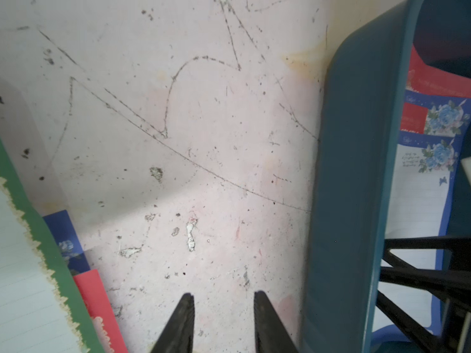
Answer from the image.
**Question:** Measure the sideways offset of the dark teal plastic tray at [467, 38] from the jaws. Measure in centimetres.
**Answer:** 22.7 right

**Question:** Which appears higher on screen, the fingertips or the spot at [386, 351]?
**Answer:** The fingertips.

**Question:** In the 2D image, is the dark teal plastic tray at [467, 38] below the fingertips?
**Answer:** No.

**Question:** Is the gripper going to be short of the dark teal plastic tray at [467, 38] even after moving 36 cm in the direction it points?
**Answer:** No.

